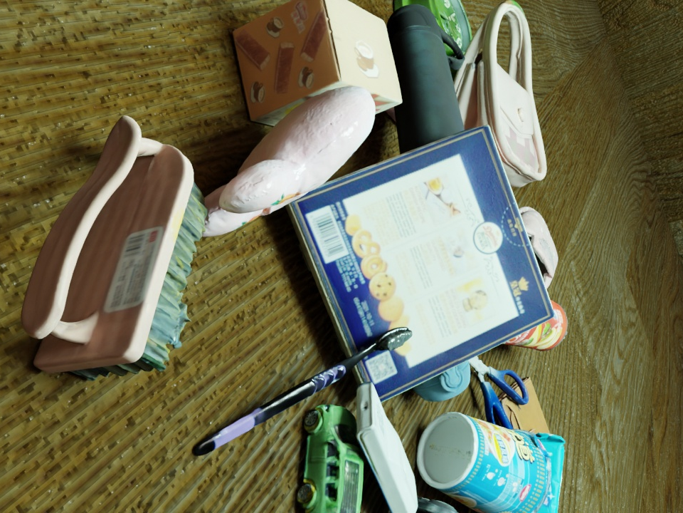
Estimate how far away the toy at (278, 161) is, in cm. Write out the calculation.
Opposite edges: (216, 236), (364, 88)
True size across the view ≈ 14.8 cm
Apparent size = √((364 - 216)² + (236 - 88)²) = 209 px
Focal length ≈ 650 px
Depth = focal length · true size / apparent size = 650 · 14.8 / 209 = 46.0 cm
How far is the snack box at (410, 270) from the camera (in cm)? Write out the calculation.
Opposite edges: (382, 162), (461, 363)
True size across the view ≈ 18.3 cm
Apparent size = √((461 - 382)² + (363 - 162)²) = 216 px
Depth = focal length · true size / apparent size = 650 · 18.3 / 216 = 55.1 cm
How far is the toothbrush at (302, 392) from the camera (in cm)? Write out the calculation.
Opposite edges: (192, 452), (408, 330)
True size across the view ≈ 17.5 cm
Apparent size = √((408 - 192)² + (452 - 330)²) = 248 px
Depth = focal length · true size / apparent size = 650 · 17.5 / 248 = 45.9 cm
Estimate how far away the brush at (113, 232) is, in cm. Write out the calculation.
Opposite edges: (130, 116), (45, 372)
True size across the view ≈ 14.8 cm
Apparent size = √((130 - 45)² + (372 - 116)²) = 270 px
Depth = focal length · true size / apparent size = 650 · 14.8 / 270 = 35.6 cm
